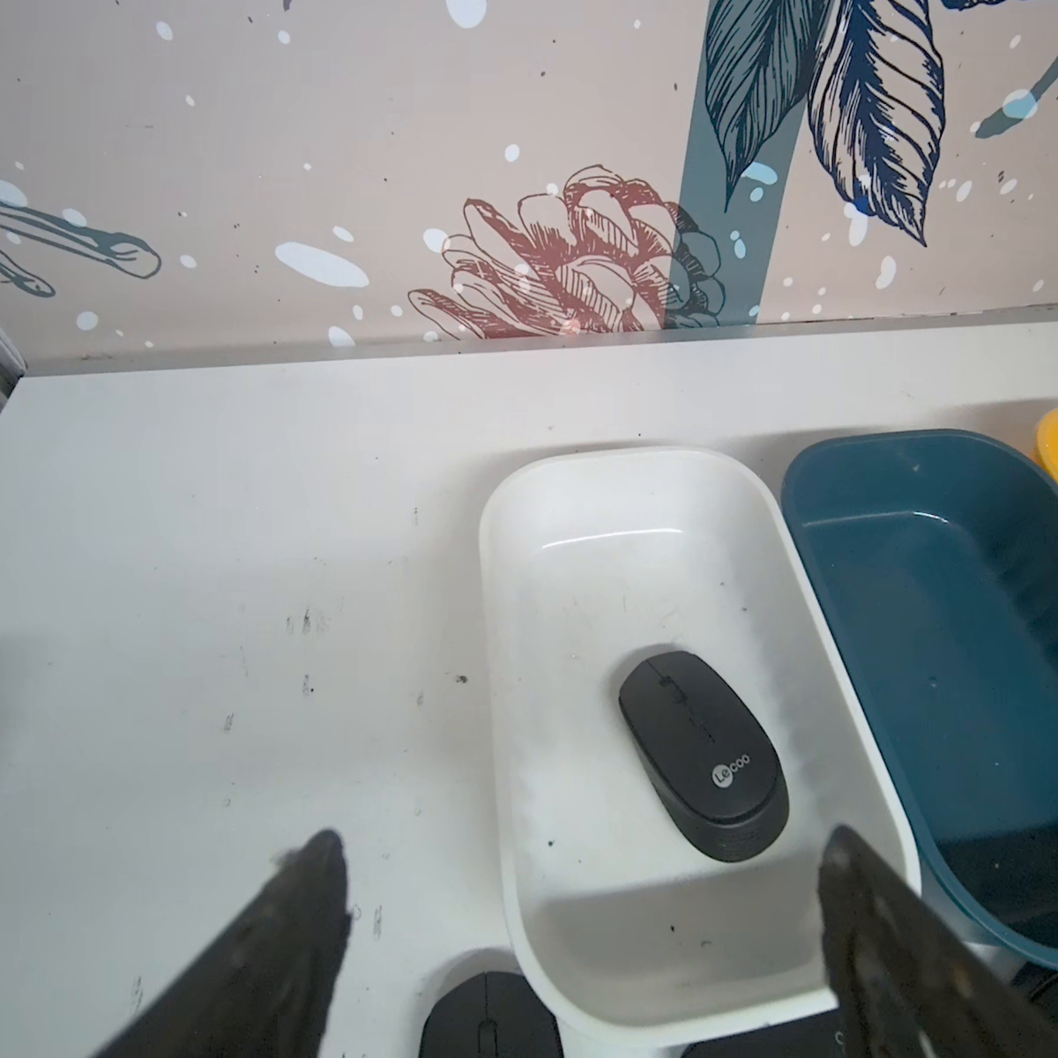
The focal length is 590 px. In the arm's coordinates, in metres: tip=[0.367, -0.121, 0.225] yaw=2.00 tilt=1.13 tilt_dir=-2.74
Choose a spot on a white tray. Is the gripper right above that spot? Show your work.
White tray: at (633, 545)
Spot straight below the gripper: (553, 954)
Offset right in the image ≈ 0.046 m
Offset up in the image ≈ 0.201 m
Image right, in the arm's axes = (cos(yaw), sin(yaw)) = (cos(2.00), sin(2.00)) = (-0.416, 0.909)
Image up, in the arm's axes = (-sin(yaw), cos(yaw)) = (-0.909, -0.416)
Move = offset right * image right + offset up * image up = 0.046 * (-0.416, 0.909) + 0.201 * (-0.909, -0.416) = (-0.202, -0.042) m
New position = tip + move = (0.367, -0.121) + (-0.202, -0.042) = (0.165, -0.163) m
Length of the move = sqrt((-0.202)^2 + (-0.042)^2) = 0.206 m
Lined up (within 0.02 m)? 0.206 >= 0.02, so no
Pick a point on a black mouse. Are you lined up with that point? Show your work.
Black mouse: at (704, 747)
Spot straight below the gripper: (553, 954)
Offset right in the image ≈ 0.069 m
Offset up in the image ≈ 0.074 m
Image right, in the arm's axes = (cos(yaw), sin(yaw)) = (cos(2.00), sin(2.00)) = (-0.416, 0.909)
Image up, in the arm's axes = (-sin(yaw), cos(yaw)) = (-0.909, -0.416)
Move = offset right * image right + offset up * image up = 0.069 * (-0.416, 0.909) + 0.074 * (-0.909, -0.416) = (-0.096, 0.032) m
New position = tip + move = (0.367, -0.121) + (-0.096, 0.032) = (0.271, -0.089) m
Length of the move = sqrt((-0.096)^2 + 0.032^2) = 0.101 m
Lined up (within 0.02 m)? 0.101 >= 0.02, so no
